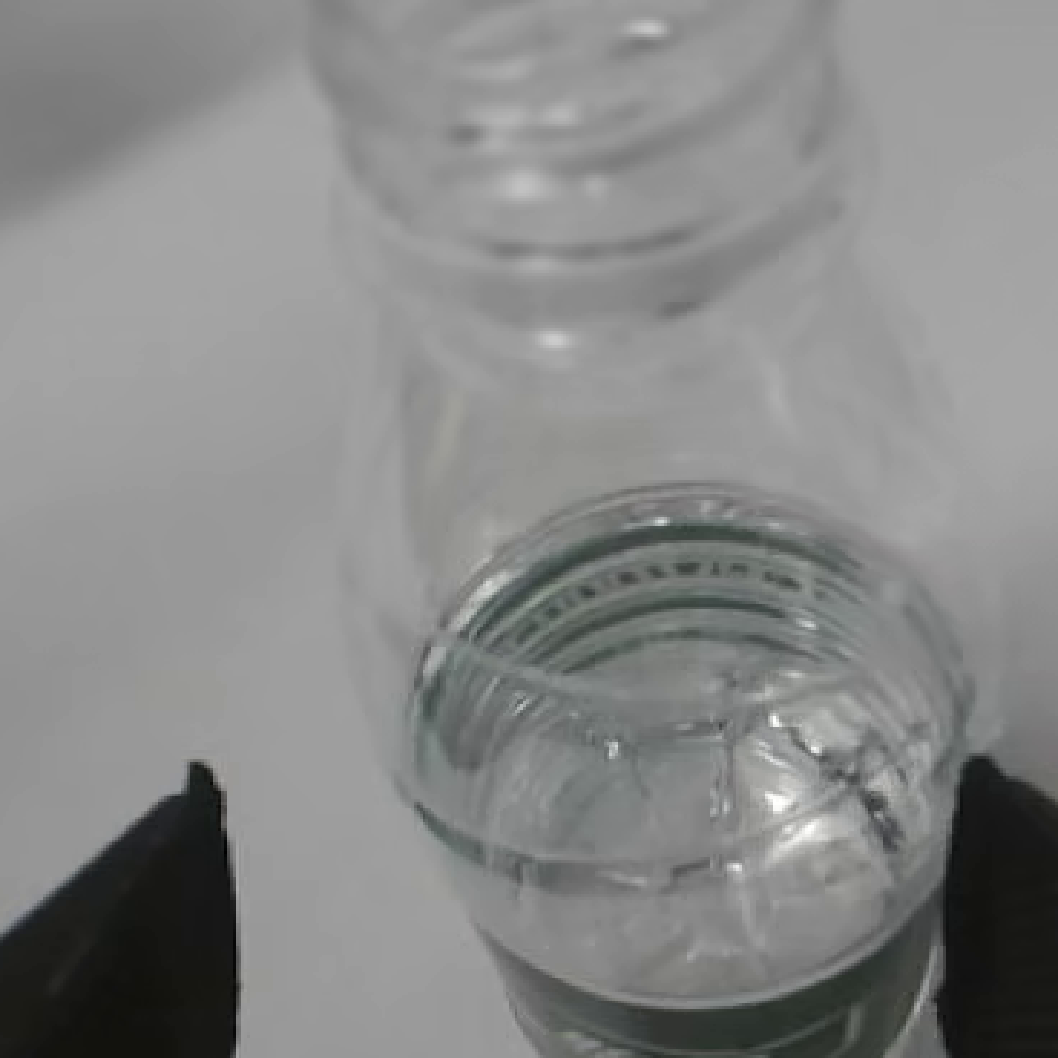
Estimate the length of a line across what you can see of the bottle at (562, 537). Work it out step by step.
Real size ≈ 11.9 cm
Edge pixels: (342, 553), (965, 509)
Size in the image = √((965 − 342)² + (553 − 509)²) = 625 px
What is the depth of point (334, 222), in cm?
33.0
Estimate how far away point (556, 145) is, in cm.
33.5
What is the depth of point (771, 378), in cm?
28.8
